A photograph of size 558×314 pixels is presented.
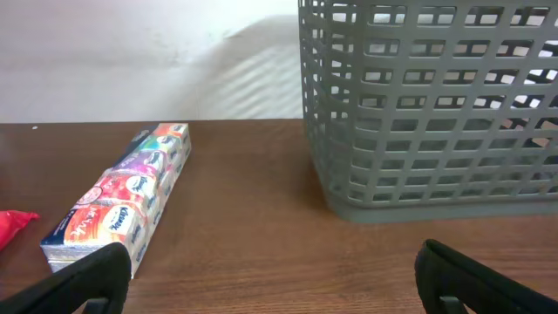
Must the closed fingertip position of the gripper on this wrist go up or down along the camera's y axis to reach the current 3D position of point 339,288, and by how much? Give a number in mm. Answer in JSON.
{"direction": "down", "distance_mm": 94}

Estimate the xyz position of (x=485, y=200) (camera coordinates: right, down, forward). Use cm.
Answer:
(24.9, 5.1, 34.0)

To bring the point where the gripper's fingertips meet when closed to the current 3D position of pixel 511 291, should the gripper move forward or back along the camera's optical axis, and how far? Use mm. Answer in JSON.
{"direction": "back", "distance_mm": 31}

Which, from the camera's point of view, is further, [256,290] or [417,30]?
[256,290]

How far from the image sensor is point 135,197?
0.296 m

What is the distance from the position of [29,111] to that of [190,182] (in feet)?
1.452

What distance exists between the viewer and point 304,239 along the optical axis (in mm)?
330

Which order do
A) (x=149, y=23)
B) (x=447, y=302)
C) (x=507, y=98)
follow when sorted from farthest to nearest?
(x=149, y=23)
(x=507, y=98)
(x=447, y=302)

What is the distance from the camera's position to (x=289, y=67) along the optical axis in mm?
573

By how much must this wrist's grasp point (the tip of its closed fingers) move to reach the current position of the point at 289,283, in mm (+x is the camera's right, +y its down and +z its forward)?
(10, 90, 185)

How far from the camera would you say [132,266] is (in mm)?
90

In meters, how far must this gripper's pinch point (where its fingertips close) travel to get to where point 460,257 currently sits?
0.055

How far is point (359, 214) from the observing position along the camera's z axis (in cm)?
34.5

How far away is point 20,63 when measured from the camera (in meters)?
0.534

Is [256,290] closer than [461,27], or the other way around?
[461,27]

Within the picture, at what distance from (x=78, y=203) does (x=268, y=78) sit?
0.407m

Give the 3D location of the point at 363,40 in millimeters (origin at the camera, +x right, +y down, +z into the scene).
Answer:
(65, -92, 222)

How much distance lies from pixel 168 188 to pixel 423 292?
346 mm

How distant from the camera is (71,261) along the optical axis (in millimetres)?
257

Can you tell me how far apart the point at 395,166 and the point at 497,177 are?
4.78 inches

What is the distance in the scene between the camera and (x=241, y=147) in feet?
1.677

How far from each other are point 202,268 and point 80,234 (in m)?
0.117

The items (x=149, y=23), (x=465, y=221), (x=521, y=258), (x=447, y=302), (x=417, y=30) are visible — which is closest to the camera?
(x=447, y=302)

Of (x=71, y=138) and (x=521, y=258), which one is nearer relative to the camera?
(x=521, y=258)

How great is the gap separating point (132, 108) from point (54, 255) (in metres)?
0.407

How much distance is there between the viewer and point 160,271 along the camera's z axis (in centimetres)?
28.7

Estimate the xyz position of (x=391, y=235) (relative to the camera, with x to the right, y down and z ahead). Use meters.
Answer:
(0.134, 0.093, 0.338)
